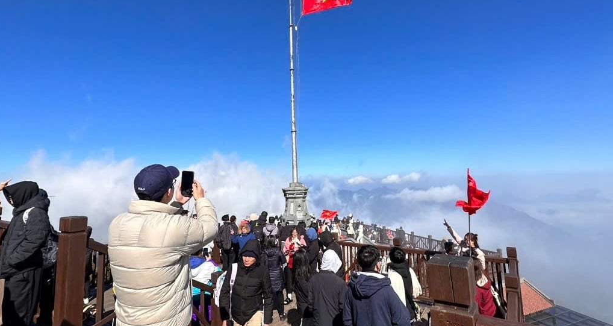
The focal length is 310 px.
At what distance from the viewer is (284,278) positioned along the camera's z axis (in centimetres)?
837

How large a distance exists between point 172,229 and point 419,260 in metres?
6.45

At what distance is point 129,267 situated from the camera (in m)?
2.37

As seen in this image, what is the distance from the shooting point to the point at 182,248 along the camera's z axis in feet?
7.98

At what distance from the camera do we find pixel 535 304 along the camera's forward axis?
880 inches

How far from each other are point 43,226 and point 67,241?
424 mm

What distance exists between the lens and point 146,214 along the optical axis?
7.89ft

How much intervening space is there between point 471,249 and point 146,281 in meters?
5.38

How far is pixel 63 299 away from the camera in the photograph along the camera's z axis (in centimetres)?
375

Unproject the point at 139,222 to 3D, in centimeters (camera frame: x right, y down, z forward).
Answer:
(-125, 45, 237)

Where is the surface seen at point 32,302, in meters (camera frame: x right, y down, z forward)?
(-3.39, 1.71, 3.96)

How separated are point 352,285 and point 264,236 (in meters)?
6.46

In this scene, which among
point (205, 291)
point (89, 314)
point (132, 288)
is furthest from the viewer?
point (89, 314)

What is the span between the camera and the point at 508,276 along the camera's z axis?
17.2 ft

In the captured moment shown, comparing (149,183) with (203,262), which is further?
(203,262)

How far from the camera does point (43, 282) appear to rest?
5.03m

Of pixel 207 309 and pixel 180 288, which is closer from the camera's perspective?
pixel 180 288

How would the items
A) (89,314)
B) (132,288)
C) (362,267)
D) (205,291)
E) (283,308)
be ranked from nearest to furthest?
1. (132,288)
2. (362,267)
3. (205,291)
4. (89,314)
5. (283,308)

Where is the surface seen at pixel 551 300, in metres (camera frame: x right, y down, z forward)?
(19.06, 10.68, 23.92)

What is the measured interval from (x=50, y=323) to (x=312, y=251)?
504cm

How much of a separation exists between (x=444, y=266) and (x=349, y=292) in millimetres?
1763

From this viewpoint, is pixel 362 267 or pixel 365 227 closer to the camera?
pixel 362 267

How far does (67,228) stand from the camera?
3799 mm
